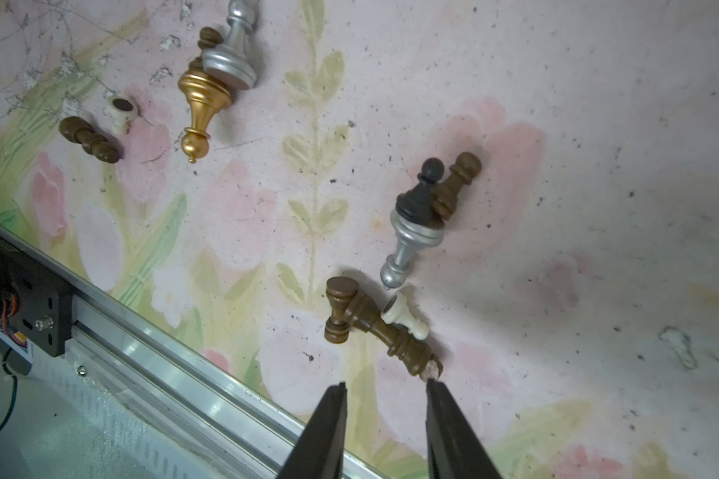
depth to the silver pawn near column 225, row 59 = 142 millimeters
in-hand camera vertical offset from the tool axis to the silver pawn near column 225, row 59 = 95 millimeters up
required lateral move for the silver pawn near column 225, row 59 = left
